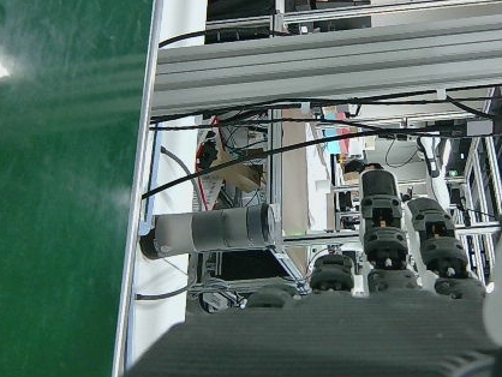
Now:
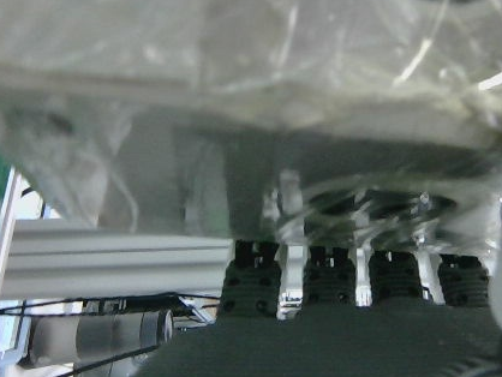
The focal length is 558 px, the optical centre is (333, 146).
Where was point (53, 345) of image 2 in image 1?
[172, 236]
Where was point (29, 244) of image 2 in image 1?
[173, 65]
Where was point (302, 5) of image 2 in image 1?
out of view
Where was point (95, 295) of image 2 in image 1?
[225, 104]
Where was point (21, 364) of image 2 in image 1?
[147, 249]
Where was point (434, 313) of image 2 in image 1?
on the gripper
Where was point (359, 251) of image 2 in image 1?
out of view
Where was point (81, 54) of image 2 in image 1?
out of view
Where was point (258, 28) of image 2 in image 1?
out of view
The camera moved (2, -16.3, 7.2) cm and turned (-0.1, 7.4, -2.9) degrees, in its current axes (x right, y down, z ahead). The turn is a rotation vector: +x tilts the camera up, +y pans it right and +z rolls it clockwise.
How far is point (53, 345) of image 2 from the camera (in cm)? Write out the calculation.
In image 1: (172, 236)
Lens distortion: small
With the camera's turn undone = (172, 236) rotated by (0.1, -7.4, 2.9) degrees = (86, 229)
Shift in y = 229 - 345 = -116 px
Pixels from centre = 229 - 146 = 83 px
Depth = (focal length * move down - pixels from centre * move ahead) / shift = (558 * (-16.3) - 83 * 7.2) / (-116) = (-9095.4 - 597.6) / (-116) = -9693 / (-116) = 83.6 cm
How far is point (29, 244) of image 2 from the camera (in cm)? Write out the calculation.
In image 1: (173, 65)
Lens distortion: small
With the camera's turn undone = (173, 65) rotated by (0.1, -7.4, 2.9) degrees = (96, 50)
Shift in y = 50 - 244 = -194 px
Pixels from centre = 50 - 146 = -96 px
Depth = (focal length * move down - pixels from centre * move ahead) / shift = (558 * (-16.3) - (-96) * 7.2) / (-194) = (-9095.4 - (-691.2)) / (-194) = -8404.2 / (-194) = 43.3 cm
